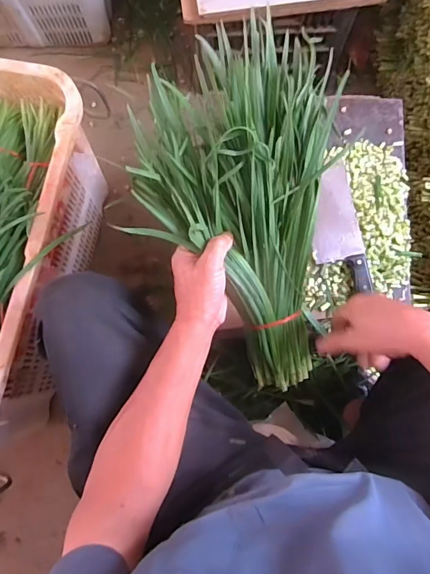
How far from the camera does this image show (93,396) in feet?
1.552

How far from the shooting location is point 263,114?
1.588 ft

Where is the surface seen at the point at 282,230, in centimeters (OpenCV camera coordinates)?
(8.3, -7.0, 50.9)

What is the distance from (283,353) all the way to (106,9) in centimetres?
93.1

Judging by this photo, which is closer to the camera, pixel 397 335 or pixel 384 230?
pixel 397 335

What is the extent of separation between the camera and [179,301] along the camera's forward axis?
19.46 inches

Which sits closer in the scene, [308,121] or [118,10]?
[308,121]

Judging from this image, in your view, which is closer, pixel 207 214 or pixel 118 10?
pixel 207 214

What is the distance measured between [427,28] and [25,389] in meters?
1.003

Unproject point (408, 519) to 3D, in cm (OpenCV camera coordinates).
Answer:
(18.9, 22.7, 41.0)

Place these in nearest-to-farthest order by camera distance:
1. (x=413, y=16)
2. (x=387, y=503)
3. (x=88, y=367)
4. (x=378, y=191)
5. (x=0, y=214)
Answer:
(x=387, y=503)
(x=88, y=367)
(x=0, y=214)
(x=378, y=191)
(x=413, y=16)

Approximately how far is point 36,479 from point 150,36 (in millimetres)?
1068

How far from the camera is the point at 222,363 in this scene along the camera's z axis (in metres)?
0.869

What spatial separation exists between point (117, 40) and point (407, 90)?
0.713 m

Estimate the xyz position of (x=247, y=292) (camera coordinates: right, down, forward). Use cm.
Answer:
(4.1, 0.7, 52.9)

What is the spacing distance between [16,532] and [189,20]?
41.34 inches

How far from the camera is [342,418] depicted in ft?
2.524

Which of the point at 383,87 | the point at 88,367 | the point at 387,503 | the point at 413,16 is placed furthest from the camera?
the point at 383,87

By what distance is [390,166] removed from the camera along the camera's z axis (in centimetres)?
71.9

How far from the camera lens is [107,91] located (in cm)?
99.5

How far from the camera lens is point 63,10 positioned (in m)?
0.938

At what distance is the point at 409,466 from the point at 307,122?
17.46 inches

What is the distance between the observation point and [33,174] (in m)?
0.686
